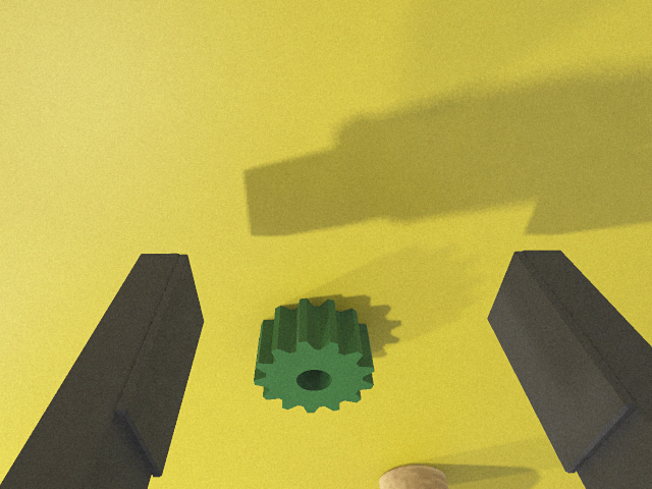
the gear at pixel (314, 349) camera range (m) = 0.124
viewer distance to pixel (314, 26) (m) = 0.086
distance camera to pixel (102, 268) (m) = 0.125
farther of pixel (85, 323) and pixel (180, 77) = pixel (85, 323)
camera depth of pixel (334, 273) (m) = 0.130
